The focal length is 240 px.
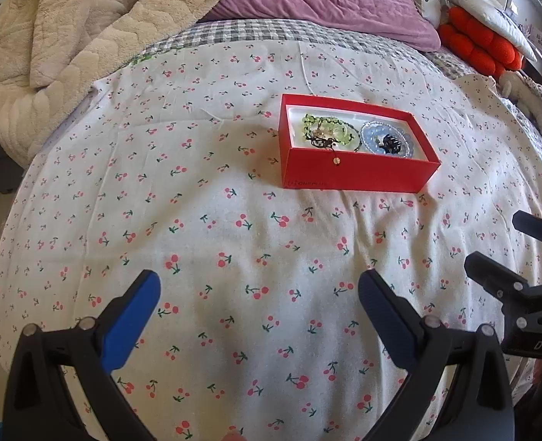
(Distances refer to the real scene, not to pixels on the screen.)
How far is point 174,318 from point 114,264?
0.08 m

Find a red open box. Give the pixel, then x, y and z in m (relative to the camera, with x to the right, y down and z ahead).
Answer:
(356, 167), at (0.084, -0.051, 0.218)

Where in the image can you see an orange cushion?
(477, 52)

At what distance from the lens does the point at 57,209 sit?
0.22 meters

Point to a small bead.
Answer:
(336, 161)

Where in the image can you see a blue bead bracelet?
(371, 141)

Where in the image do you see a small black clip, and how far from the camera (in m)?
(390, 141), 0.231 m

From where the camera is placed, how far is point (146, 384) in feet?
0.47

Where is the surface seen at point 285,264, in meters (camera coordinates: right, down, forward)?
(0.013, 0.039, 0.205)

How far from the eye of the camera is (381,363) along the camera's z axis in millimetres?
164

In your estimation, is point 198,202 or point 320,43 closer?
point 198,202

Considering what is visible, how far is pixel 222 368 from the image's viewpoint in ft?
0.52

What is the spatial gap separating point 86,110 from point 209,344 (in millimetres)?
457

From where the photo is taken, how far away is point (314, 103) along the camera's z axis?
0.25 metres

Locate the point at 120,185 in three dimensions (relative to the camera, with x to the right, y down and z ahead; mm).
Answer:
(-177, -39, 237)

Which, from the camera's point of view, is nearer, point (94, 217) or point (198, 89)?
point (94, 217)

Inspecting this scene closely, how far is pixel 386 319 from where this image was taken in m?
0.08

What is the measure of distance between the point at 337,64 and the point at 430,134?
0.21m

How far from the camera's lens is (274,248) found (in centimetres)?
21.3

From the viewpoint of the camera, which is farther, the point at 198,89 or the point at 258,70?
the point at 258,70

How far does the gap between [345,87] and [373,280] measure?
0.37 metres

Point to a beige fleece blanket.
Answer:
[68, 40]

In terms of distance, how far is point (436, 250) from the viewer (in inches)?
8.49
